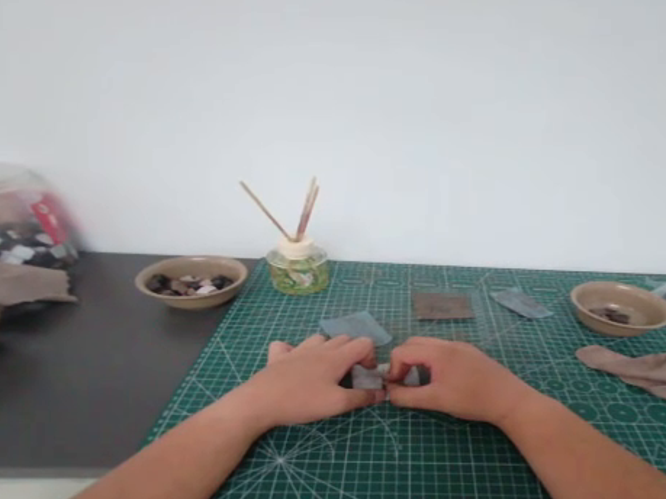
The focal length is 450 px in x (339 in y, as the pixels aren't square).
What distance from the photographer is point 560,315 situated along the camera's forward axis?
0.496m

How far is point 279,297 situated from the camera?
56.3 centimetres

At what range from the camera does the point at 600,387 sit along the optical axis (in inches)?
14.68

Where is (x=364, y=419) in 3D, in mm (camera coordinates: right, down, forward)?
(25, 191, 358)

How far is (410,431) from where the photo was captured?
1.119 feet

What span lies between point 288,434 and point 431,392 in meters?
0.126

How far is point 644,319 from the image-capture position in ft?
1.489

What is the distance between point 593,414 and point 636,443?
0.046 meters

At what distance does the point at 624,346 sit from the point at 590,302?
8.1cm

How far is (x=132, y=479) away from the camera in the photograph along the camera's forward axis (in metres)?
0.272

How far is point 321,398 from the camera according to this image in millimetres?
332

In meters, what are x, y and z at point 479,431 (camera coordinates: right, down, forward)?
(0.121, 0.200, 0.335)

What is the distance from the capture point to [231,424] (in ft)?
1.020

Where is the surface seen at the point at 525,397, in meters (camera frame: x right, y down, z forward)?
(0.148, 0.150, 0.311)

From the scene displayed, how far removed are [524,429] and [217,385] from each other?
27.3 cm

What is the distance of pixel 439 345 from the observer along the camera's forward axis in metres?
0.365
